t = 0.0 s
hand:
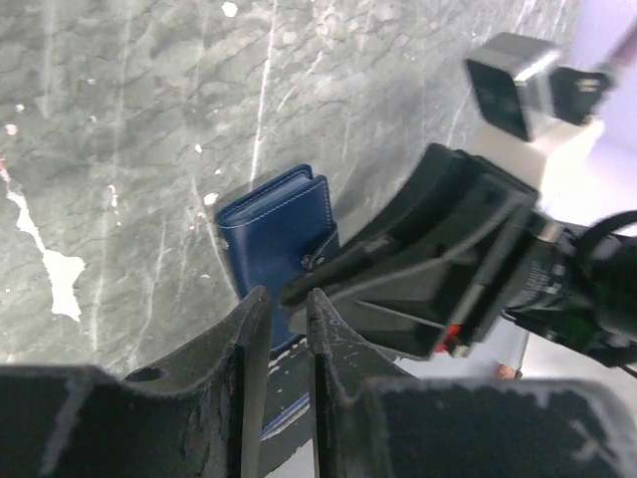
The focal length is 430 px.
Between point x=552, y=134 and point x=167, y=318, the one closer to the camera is point x=552, y=134.
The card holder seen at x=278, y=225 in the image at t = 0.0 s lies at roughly 266mm from the camera.
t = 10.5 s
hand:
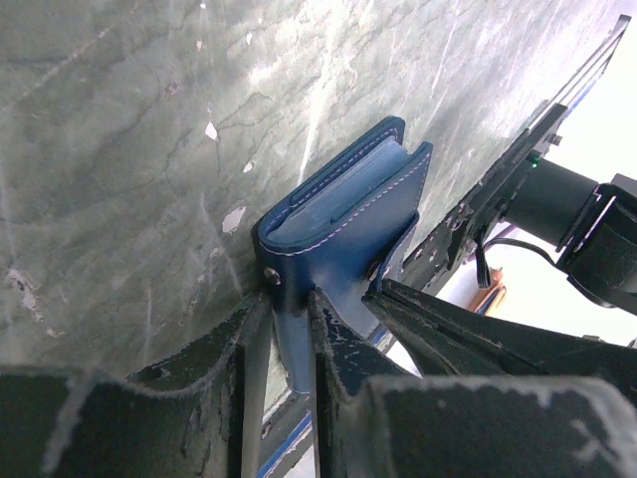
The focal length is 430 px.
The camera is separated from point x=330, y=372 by 77mm.
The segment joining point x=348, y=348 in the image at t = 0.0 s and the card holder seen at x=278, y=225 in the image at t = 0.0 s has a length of 181mm.
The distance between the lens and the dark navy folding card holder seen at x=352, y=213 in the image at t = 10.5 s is 137mm.
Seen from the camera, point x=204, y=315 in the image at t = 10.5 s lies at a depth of 130mm.
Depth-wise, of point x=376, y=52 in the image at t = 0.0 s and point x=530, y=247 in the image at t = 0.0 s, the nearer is point x=530, y=247 in the image at t = 0.0 s.
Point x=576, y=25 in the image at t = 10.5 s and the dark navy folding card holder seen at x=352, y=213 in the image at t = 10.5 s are 293mm apart.
